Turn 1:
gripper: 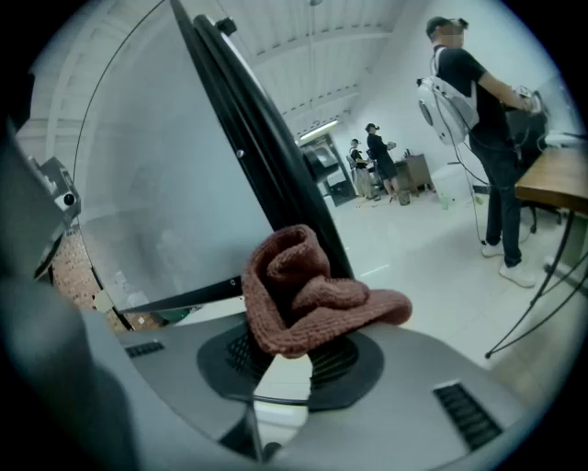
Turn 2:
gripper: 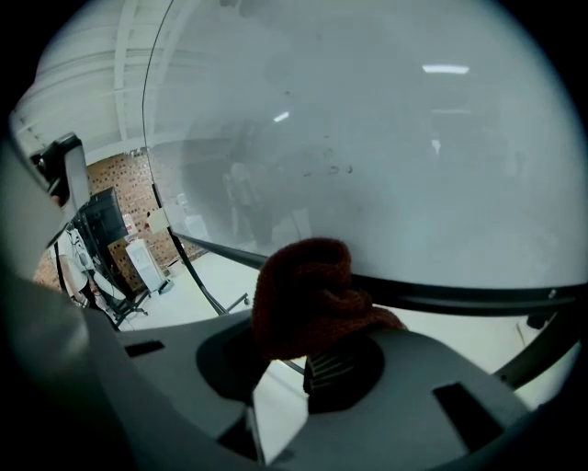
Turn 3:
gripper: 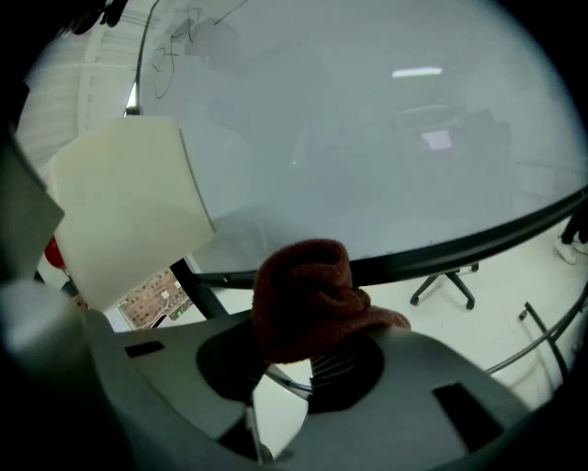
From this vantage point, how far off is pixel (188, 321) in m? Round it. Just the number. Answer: 1.5
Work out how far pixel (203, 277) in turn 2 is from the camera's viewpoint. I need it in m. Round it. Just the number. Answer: 1.9
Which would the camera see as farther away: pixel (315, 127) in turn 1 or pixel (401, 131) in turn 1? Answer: pixel (315, 127) in turn 1
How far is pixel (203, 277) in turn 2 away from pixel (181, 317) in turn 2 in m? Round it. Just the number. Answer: 0.7
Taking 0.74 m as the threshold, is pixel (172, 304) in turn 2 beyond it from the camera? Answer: yes
